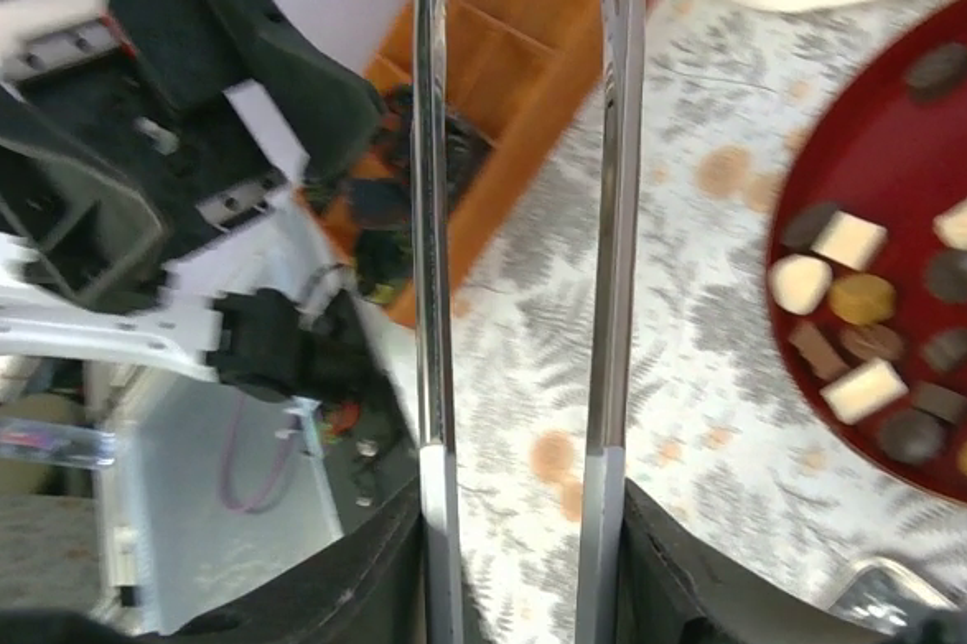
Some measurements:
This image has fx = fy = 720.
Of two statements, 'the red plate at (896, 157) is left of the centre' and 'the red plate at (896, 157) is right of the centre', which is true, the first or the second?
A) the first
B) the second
B
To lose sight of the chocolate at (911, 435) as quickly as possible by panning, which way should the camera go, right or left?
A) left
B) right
A
